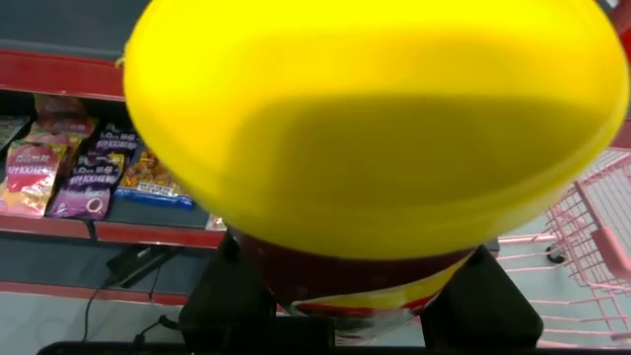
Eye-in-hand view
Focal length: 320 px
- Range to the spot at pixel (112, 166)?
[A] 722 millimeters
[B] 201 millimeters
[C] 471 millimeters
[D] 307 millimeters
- A
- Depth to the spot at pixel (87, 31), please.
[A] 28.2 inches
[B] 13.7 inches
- B
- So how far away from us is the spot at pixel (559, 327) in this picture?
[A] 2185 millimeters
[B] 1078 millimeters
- B
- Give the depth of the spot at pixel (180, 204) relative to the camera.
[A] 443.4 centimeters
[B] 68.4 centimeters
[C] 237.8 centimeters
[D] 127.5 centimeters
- B
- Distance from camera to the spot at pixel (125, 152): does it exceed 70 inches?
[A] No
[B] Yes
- A
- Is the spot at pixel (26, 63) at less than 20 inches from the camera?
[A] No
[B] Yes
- B
